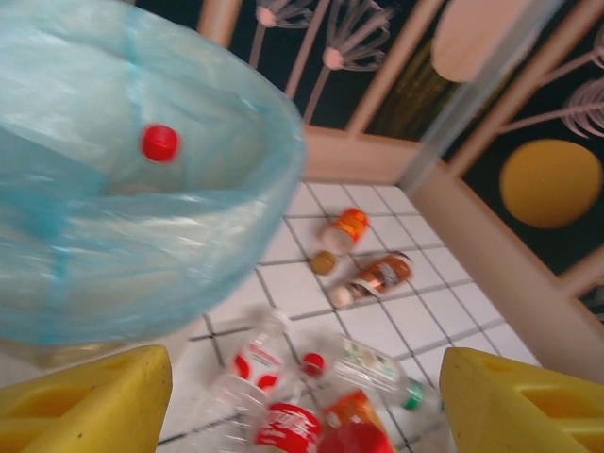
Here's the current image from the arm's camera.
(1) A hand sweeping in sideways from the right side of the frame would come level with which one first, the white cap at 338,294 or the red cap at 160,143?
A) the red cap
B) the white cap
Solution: B) the white cap
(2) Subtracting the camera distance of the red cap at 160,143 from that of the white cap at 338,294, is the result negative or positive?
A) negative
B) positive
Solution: B) positive
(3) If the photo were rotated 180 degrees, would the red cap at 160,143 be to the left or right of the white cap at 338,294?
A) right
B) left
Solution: A) right
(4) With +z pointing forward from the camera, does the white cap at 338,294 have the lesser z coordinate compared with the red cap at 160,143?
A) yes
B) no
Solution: B) no
